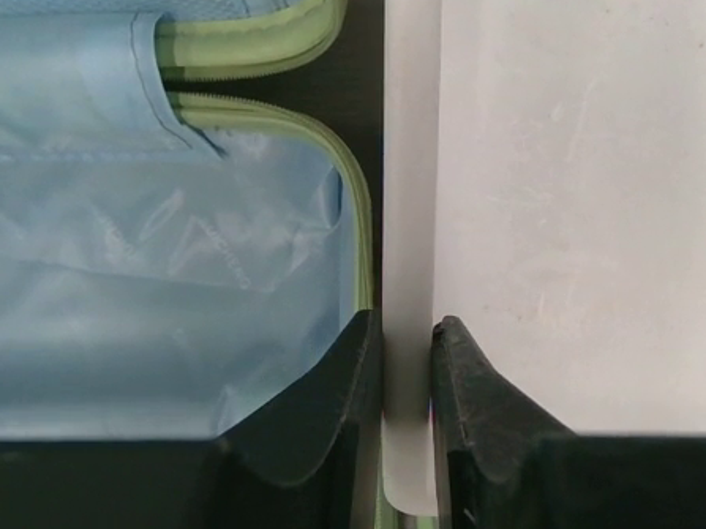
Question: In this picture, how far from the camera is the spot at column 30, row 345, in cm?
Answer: About 39.1 centimetres.

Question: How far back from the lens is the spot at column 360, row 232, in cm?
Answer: The depth is 26.9 centimetres.

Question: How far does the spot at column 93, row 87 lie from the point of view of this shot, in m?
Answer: It's 0.268 metres away.

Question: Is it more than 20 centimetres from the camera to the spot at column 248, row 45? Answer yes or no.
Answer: Yes

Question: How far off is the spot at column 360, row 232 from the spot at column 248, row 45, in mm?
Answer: About 84 millimetres, straight-line.

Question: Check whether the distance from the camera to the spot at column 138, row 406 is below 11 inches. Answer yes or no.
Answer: No

